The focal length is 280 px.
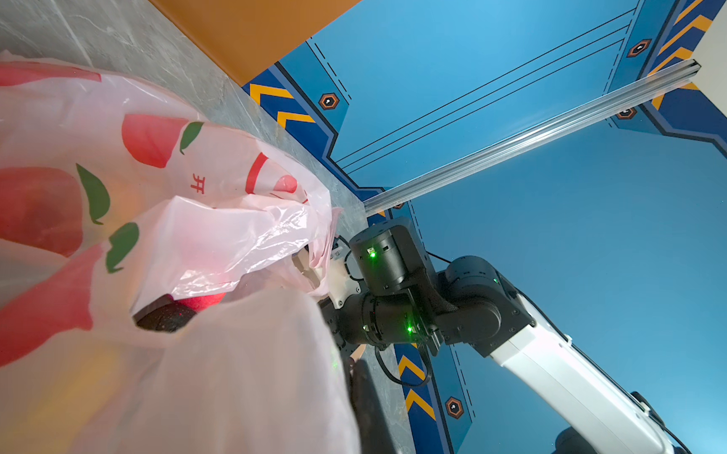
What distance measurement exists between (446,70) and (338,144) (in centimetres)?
30.5

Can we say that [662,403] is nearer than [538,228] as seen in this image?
Yes

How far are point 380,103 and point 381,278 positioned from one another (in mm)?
488

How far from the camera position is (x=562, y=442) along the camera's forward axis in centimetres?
36.7

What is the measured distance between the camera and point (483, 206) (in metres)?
0.89

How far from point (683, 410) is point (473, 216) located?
563mm

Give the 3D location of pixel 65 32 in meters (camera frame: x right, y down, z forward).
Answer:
(-0.298, -0.182, 0.263)

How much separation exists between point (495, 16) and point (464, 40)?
61 mm

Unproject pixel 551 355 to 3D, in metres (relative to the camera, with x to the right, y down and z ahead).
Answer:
(0.177, 0.113, 0.278)

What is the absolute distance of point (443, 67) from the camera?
61.0 centimetres

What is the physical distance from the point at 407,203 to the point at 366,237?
28.71 inches

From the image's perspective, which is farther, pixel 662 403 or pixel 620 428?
pixel 662 403

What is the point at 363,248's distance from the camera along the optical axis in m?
0.29

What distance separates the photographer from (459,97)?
0.69 m

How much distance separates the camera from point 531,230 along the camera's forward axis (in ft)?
2.69

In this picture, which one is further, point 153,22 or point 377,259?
point 153,22

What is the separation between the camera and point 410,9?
0.49 meters

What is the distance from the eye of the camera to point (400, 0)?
1.549ft

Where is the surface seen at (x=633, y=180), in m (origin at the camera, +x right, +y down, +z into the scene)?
(0.697, -0.114, 0.752)

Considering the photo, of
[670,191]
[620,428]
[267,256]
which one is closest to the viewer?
[267,256]

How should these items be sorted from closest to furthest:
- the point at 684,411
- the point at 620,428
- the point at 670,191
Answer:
the point at 620,428, the point at 684,411, the point at 670,191

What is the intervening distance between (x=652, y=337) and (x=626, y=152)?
0.43 meters

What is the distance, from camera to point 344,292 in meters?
0.36
